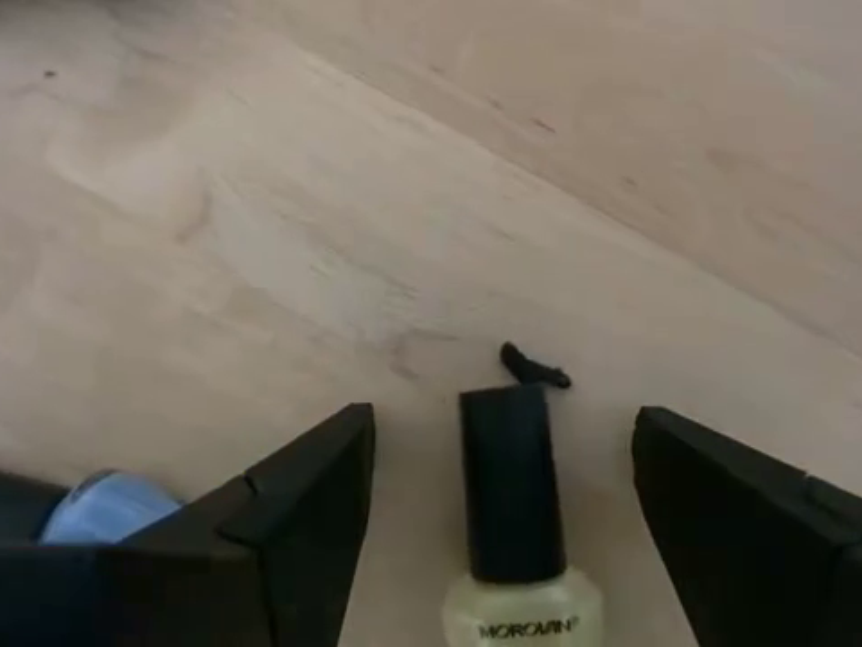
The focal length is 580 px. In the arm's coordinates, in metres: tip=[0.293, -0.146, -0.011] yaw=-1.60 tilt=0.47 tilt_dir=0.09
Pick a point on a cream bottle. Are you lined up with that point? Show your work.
Cream bottle: pixel (516, 540)
Going straight down, the gripper lands at: (499, 422)
Offset right in the picture ≈ 0.003 m
Offset up in the picture ≈ -0.018 m
Picture right, in the arm's axes = (cos(yaw), sin(yaw)) = (cos(-1.60), sin(-1.60)) = (-0.029, -1.000)
Picture up, in the arm's axes = (-sin(yaw), cos(yaw)) = (1.000, -0.029)
Move = offset right × picture right + offset up × picture up = 0.003 × (-0.029, -1.000) + (-0.018) × (1.000, -0.029) = (-0.018, -0.002) m
Goal = tip + move = (0.293, -0.146) + (-0.018, -0.002) = (0.275, -0.148) m
Length of the move = √((-0.018)² + (-0.002)²) = 0.018 m
Lined up (within 0.02 m)? 0.018 < 0.02, so yes
